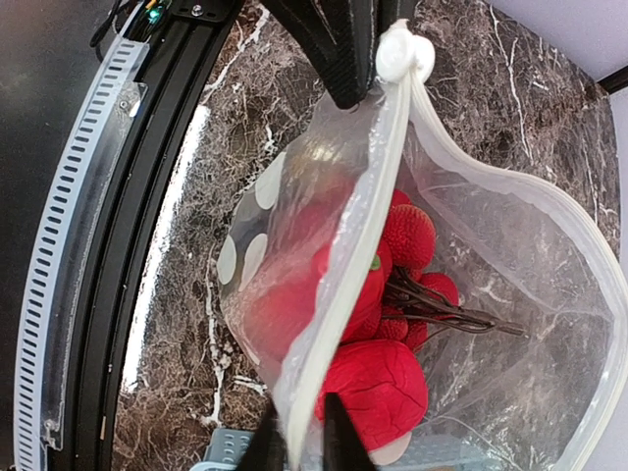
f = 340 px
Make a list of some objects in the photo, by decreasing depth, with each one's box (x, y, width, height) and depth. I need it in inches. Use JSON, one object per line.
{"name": "red artificial berry", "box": [403, 321, 26, 32], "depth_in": 8.7}
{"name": "red artificial berry", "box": [418, 273, 41, 33], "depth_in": 8.4}
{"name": "red artificial berry", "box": [407, 269, 16, 14], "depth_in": 7.9}
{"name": "red artificial berry", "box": [375, 306, 33, 35], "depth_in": 7.8}
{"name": "red artificial berry", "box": [383, 204, 53, 66], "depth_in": 7.4}
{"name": "red artificial berry", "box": [341, 304, 41, 39], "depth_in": 7.1}
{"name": "red artificial berry", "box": [377, 239, 15, 42], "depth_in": 7.1}
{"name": "red artificial berry", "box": [315, 340, 113, 111], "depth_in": 5.7}

